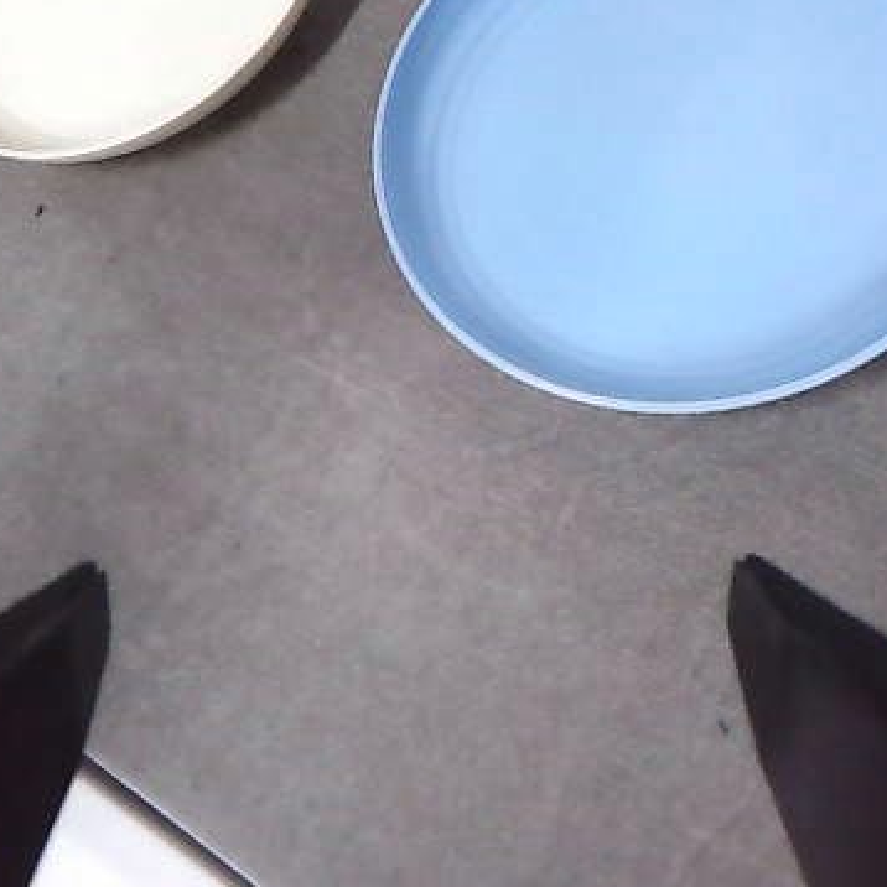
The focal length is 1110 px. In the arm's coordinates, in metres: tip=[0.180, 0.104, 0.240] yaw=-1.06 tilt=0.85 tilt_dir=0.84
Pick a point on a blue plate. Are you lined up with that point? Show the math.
Blue plate: at (704, 115)
Going straight down, the gripper lands at: (683, 745)
Gap right in the image ~ 0.025 m
Gap up in the image ~ 0.194 m
Image right, in the arm's axes = (cos(yaw), sin(yaw)) = (cos(-1.06), sin(-1.06)) = (0.489, -0.872)
Image up, in the arm's axes = (-sin(yaw), cos(yaw)) = (0.872, 0.489)
Move = gap right * image right + gap up * image up = 0.025 * (0.489, -0.872) + 0.194 * (0.872, 0.489) = (0.181, 0.073) m
Target = tip + move = (0.180, 0.104) + (0.181, 0.073) = (0.361, 0.177) m
Length of the move = sqrt(0.181**2 + 0.073**2) = 0.195 m
Lined up (within 0.02 m)? 0.195 >= 0.02, so no
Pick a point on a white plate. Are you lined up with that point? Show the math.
White plate: at (83, 8)
Going straight down, the gripper lands at: (683, 745)
Gap right in the image ~ -0.219 m
Gap up in the image ~ 0.290 m
Image right, in the arm's axes = (cos(yaw), sin(yaw)) = (cos(-1.06), sin(-1.06)) = (0.489, -0.872)
Image up, in the arm's axes = (-sin(yaw), cos(yaw)) = (0.872, 0.489)
Move = gap right * image right + gap up * image up = -0.219 * (0.489, -0.872) + 0.290 * (0.872, 0.489) = (0.146, 0.333) m
Target = tip + move = (0.180, 0.104) + (0.146, 0.333) = (0.326, 0.437) m
Length of the move = sqrt(0.146**2 + 0.333**2) = 0.364 m
Lined up (within 0.02 m)? 0.364 >= 0.02, so no
